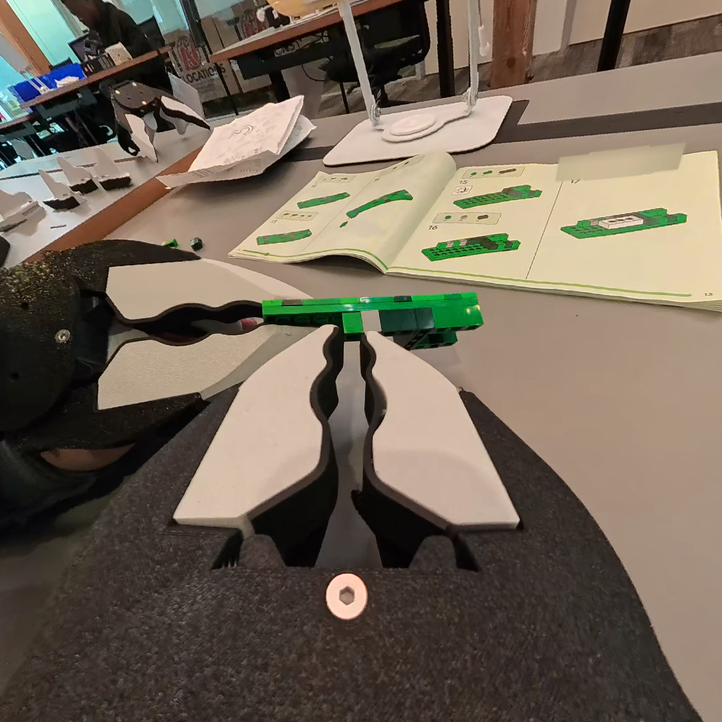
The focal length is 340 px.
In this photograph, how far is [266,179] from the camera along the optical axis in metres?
0.50

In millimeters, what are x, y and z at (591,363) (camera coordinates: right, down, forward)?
(119, 1, 183)

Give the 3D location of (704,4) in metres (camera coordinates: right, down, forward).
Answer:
(2.325, -2.422, 2.393)

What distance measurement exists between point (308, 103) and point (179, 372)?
2.78 m

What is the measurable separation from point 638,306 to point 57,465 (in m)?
0.32

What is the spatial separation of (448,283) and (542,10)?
149.66 inches

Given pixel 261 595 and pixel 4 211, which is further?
pixel 4 211

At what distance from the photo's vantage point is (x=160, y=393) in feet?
0.44

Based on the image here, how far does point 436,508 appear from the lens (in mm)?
66

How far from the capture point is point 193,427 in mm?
82

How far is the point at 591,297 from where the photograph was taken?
21.2 cm

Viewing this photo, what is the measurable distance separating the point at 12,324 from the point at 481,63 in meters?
4.02

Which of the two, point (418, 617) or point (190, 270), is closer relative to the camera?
point (418, 617)

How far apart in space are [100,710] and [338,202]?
0.41 m

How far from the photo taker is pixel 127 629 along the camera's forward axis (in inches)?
1.78

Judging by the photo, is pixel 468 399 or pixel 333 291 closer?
pixel 468 399

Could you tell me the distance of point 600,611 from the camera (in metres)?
0.05

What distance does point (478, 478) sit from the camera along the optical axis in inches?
2.83

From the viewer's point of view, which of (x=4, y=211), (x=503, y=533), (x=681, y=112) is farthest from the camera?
(x=4, y=211)

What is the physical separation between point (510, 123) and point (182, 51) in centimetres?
583.4

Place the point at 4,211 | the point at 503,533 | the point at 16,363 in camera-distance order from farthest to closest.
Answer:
1. the point at 4,211
2. the point at 16,363
3. the point at 503,533

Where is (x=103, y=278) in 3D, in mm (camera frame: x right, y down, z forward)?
(-113, -36, 146)

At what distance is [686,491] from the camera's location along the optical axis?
0.14 m
